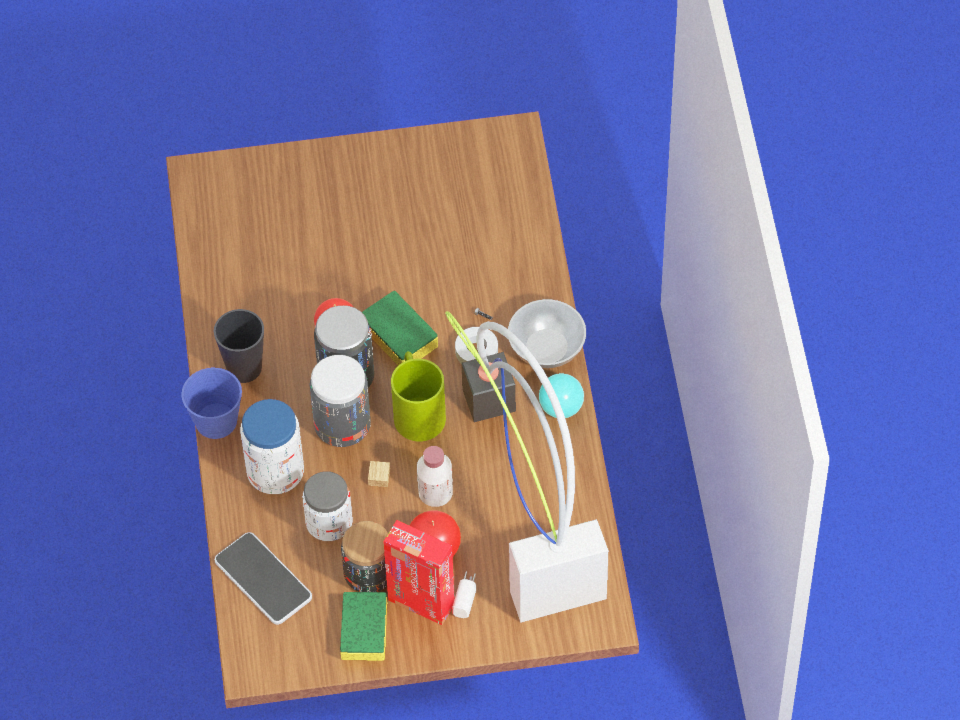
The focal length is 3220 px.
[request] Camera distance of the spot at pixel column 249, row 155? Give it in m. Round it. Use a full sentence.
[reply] Along the camera's viewing axis, the spot at pixel column 249, row 155 is 5.1 m out.
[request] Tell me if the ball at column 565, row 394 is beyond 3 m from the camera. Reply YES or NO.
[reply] YES
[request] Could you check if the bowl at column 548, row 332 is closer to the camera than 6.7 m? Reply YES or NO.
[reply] YES
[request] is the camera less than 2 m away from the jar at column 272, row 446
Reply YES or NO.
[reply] NO
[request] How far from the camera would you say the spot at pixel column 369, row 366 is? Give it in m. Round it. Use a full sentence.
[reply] The camera's distance to the spot at pixel column 369, row 366 comes out to 4.8 m.
